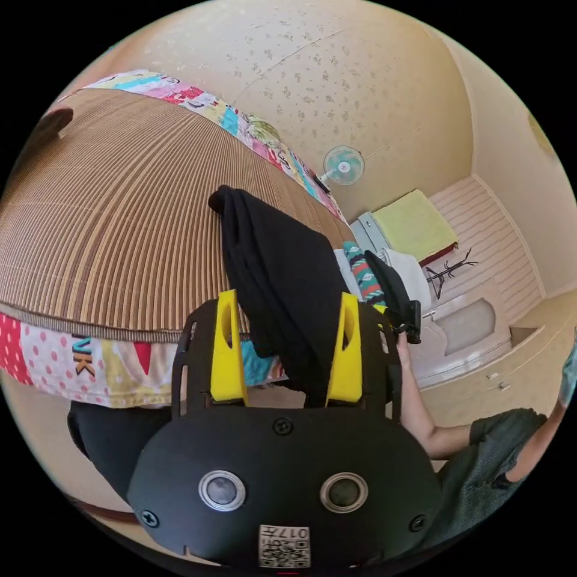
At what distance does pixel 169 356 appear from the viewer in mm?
204

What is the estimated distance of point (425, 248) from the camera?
2.192m

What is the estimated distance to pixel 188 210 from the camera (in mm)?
315

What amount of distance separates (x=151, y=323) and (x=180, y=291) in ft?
0.242

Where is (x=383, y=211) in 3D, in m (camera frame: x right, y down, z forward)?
(1.696, -1.536, 2.647)

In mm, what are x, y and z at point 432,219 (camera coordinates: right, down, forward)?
(2371, -1264, 2084)

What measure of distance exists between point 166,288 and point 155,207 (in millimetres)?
184

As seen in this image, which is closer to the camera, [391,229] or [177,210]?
[177,210]

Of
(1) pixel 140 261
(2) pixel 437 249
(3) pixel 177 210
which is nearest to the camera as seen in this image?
(1) pixel 140 261

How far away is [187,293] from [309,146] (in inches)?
84.25

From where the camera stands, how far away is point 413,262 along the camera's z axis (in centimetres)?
106.3

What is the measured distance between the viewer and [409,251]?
7.703ft

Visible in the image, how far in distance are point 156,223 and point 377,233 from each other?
3004 millimetres

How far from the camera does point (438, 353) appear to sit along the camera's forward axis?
2.191m

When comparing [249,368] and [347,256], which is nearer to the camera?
[249,368]

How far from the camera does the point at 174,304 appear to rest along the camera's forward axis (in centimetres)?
23.0

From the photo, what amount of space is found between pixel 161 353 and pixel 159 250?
173 millimetres

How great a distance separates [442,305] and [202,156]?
3.467 metres

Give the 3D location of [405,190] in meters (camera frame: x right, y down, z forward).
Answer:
(2.048, -1.869, 2.288)

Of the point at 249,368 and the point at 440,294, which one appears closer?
the point at 249,368

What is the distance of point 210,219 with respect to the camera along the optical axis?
1.171 feet

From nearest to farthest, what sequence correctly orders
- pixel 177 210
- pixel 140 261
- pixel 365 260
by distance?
pixel 140 261 → pixel 177 210 → pixel 365 260

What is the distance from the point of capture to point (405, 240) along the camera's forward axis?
2404mm
